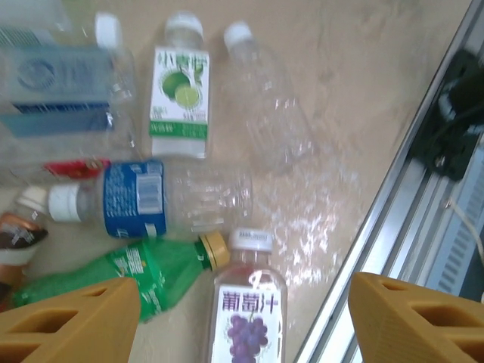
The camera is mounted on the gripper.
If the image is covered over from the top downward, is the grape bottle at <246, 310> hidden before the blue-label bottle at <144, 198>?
No
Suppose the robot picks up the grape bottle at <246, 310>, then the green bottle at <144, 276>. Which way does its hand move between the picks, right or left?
Left
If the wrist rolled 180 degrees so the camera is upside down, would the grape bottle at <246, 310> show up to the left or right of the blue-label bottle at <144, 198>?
Left
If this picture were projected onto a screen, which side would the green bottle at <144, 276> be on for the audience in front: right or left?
Left
